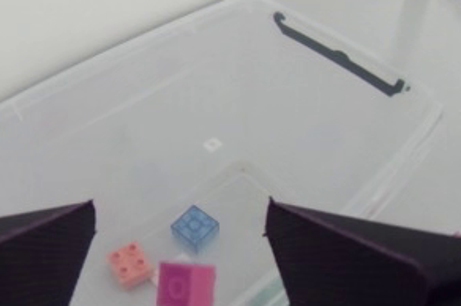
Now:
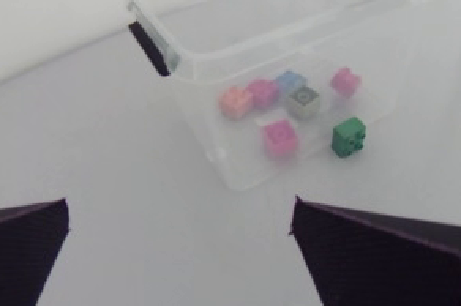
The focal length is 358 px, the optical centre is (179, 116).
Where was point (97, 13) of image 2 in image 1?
out of view
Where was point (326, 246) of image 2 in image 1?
on the gripper
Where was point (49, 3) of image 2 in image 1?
out of view
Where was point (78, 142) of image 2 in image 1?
out of view
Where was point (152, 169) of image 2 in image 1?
out of view
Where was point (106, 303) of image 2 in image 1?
out of view
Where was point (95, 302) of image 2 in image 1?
out of view
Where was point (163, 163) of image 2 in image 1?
out of view
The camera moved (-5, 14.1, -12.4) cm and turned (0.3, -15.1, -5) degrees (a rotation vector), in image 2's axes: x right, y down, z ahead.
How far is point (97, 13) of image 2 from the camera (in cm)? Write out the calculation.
Same point in image 1: out of view, so can't triangulate
Depth ≈ 63.9 cm
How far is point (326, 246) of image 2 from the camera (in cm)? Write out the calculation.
Same point in image 1: it moves with the camera, so can't triangulate
Depth ≈ 8.4 cm
